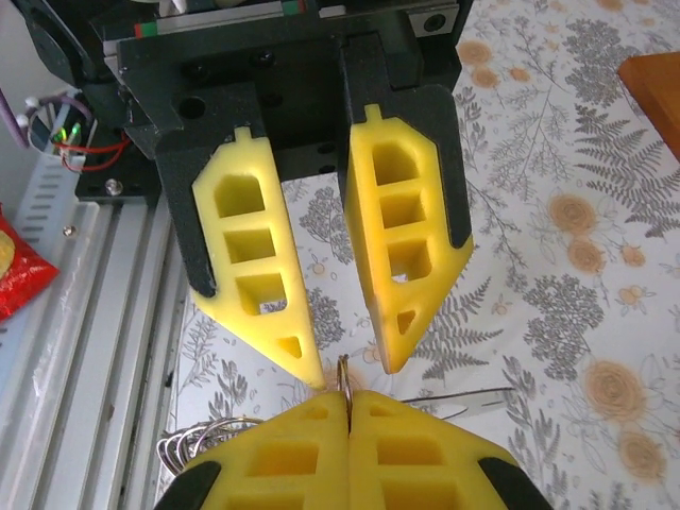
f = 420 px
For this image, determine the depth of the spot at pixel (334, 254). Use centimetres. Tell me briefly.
Approximately 33.7 cm.
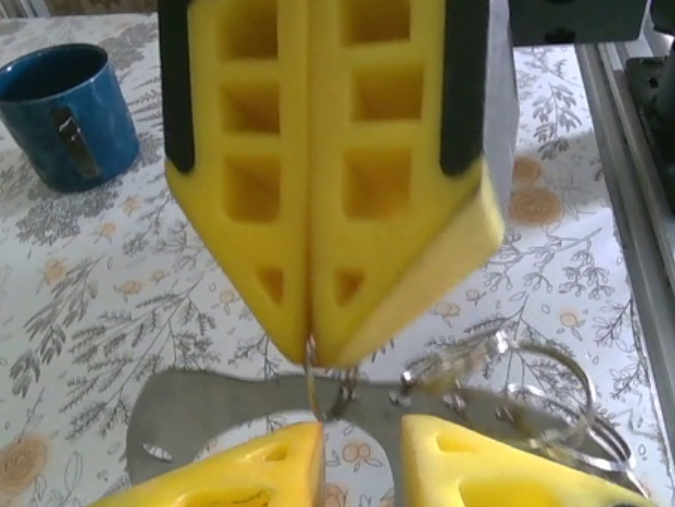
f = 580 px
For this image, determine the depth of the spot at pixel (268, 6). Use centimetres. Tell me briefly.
Approximately 8.5 cm.
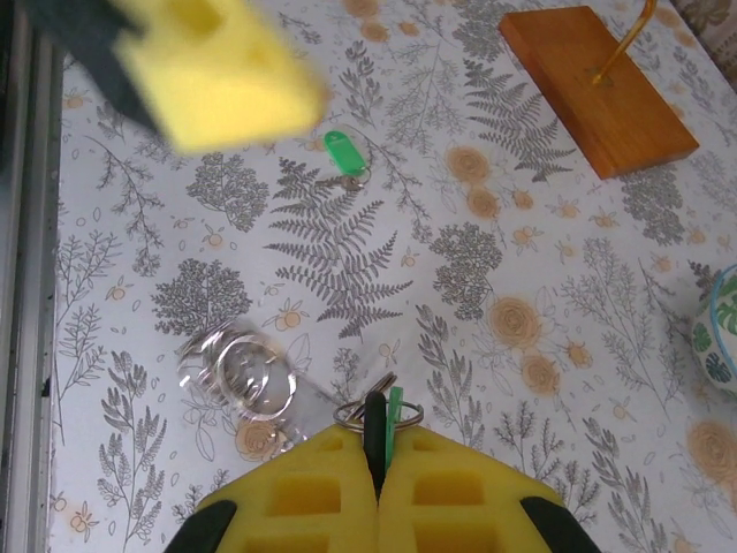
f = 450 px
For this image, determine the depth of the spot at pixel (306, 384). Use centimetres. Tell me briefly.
Approximately 29.2 cm.
